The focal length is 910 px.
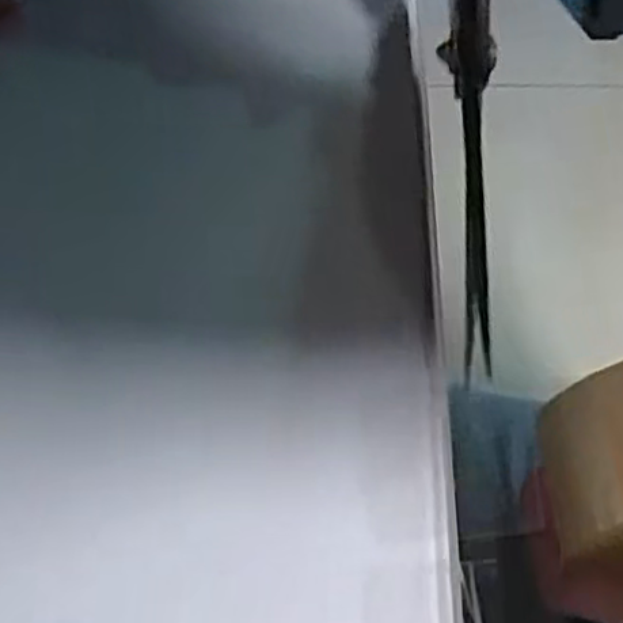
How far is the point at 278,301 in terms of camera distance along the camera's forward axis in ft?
1.03

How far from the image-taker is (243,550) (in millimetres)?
272

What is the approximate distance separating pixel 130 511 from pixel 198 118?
0.494ft

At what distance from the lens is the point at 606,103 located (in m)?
1.31

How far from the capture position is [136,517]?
0.920 feet

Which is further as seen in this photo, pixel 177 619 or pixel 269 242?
pixel 269 242

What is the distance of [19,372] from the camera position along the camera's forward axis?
311 mm

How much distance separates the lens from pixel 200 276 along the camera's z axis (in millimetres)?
323

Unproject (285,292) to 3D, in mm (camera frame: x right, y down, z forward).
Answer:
(-8, -7, 316)

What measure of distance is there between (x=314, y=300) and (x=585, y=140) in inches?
44.35

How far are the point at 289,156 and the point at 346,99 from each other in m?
0.03

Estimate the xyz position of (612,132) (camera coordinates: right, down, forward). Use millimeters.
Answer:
(459, -273, 1322)

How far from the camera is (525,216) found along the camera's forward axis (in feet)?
4.39

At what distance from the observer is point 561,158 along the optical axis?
1333 millimetres

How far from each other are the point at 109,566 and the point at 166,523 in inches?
0.73

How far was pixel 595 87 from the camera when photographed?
1313mm

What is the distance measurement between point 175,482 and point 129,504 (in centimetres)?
1.4

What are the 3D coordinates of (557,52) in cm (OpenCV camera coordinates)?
(37.3, -39.6, 132.1)

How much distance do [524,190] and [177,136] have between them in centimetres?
106.0
